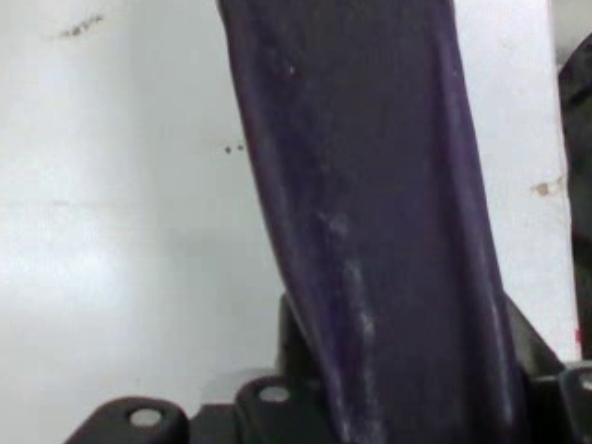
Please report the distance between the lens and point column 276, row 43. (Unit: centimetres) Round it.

17

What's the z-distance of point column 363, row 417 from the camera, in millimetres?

159

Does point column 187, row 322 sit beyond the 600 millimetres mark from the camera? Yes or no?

No.

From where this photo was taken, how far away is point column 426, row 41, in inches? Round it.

7

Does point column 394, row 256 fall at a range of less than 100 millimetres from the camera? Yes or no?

No.

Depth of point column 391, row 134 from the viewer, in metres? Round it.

0.17

